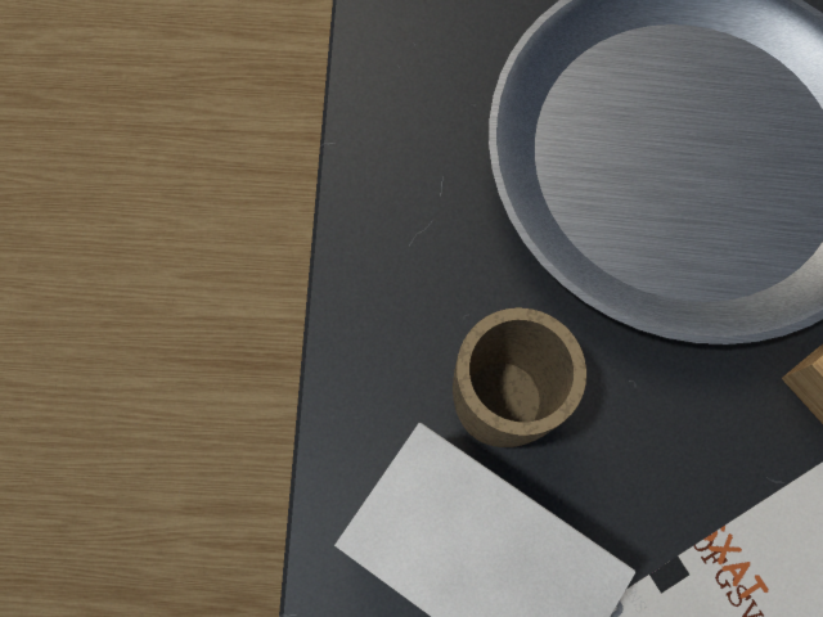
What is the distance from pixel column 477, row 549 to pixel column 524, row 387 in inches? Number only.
3.4
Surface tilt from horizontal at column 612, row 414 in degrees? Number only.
0
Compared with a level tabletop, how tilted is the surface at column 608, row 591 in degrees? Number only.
0
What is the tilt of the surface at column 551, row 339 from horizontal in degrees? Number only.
89
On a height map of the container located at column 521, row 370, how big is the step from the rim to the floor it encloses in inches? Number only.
2.1
